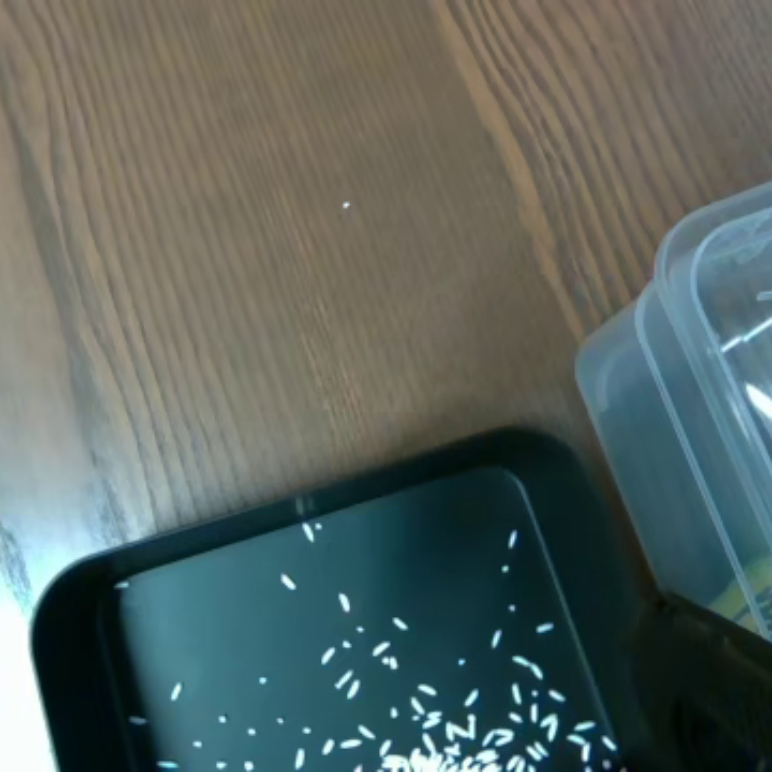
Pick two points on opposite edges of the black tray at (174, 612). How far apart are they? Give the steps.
True size ≈ 20.7 cm
Edges: (41, 603), (643, 598)
Apparent size = √((643 - 41)² + (603 - 598)²) = 602 px
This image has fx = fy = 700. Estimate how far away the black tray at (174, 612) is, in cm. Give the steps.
Distance from the camera = focal length · true size / apparent size = 700 · 20.7 / 602 = 24.1 cm
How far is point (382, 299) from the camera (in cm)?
28.1
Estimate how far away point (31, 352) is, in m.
0.278
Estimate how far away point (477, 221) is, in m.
0.287
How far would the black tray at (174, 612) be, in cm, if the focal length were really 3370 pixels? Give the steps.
Distance from the camera = focal length · true size / apparent size = 3370 · 20.7 / 602 = 115.9 cm
